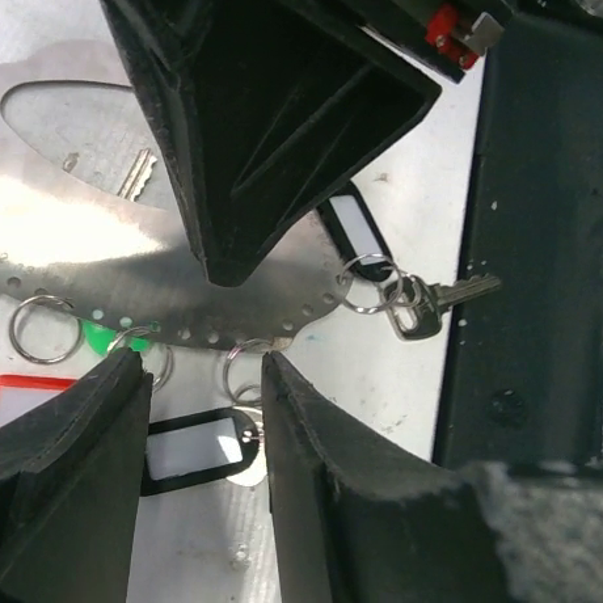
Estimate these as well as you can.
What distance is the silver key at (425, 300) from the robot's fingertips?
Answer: 11.0 centimeters
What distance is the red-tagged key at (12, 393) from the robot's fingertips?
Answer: 6.9 centimeters
